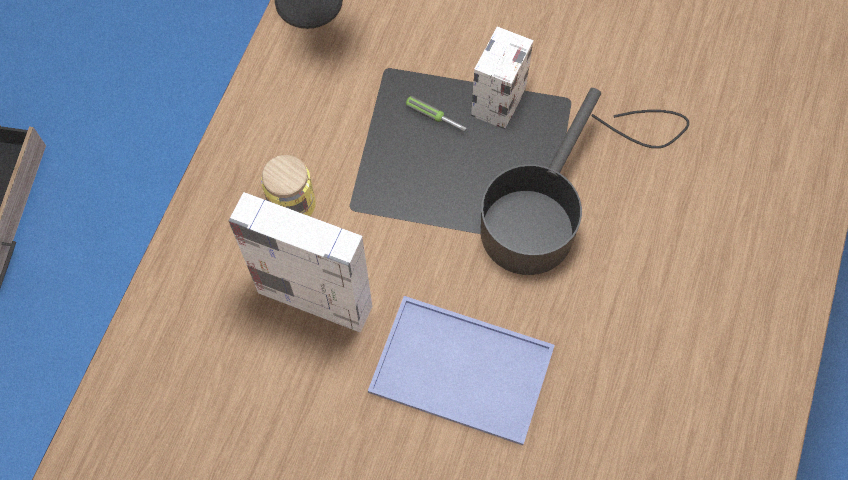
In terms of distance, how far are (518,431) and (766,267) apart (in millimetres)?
529

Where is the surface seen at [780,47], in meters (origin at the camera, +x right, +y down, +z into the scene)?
(0.684, -0.369, 2.020)

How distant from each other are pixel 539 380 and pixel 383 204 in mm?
422

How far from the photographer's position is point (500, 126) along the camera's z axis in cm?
194.6

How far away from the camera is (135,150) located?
294.6cm

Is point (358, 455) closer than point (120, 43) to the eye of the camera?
Yes

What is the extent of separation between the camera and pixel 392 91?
1984 mm

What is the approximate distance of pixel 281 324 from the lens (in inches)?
70.78

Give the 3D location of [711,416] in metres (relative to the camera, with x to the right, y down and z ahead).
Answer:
(0.472, 0.290, 1.729)

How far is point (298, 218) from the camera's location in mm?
1550

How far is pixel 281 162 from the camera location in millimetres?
1790

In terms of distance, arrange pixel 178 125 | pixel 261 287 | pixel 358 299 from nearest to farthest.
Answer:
pixel 358 299 → pixel 261 287 → pixel 178 125

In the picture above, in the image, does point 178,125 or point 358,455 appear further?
point 178,125

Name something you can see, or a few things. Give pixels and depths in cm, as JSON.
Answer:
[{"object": "jar", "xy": [288, 184], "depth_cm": 177.3}]

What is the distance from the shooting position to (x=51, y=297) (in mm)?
2769

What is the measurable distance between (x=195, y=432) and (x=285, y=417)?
0.148m

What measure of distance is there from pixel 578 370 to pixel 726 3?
2.678ft

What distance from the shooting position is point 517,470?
1695mm
